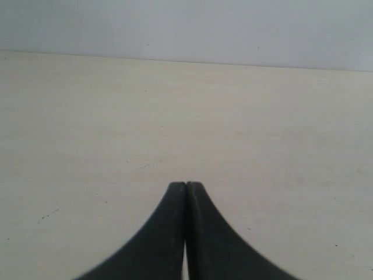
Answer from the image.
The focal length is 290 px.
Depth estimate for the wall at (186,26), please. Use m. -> 0.639 m
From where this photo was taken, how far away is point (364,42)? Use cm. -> 67.5 cm
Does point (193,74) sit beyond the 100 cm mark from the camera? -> nope
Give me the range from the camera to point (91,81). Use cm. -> 57.3 cm
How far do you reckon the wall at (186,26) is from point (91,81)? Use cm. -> 24.1 cm
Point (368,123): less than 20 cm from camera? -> nope
